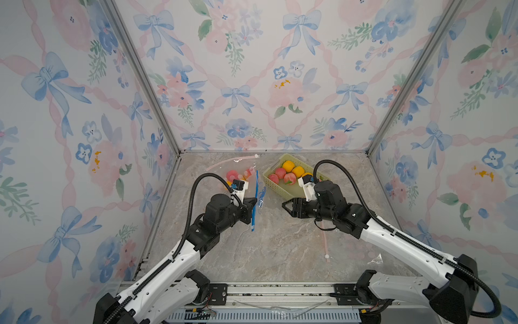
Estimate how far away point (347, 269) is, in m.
0.817
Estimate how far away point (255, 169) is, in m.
1.009
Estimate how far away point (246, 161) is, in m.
0.912
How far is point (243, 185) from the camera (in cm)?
65.4
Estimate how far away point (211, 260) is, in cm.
83.6
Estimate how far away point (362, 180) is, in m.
1.093
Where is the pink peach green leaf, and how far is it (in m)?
(288, 177), 1.029 m
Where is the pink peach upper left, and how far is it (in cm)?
(280, 172), 104.9 cm
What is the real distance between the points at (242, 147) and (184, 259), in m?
0.837
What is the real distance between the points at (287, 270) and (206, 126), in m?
0.829
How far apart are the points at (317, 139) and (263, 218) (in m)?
0.580
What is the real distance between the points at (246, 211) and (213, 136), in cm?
66.8
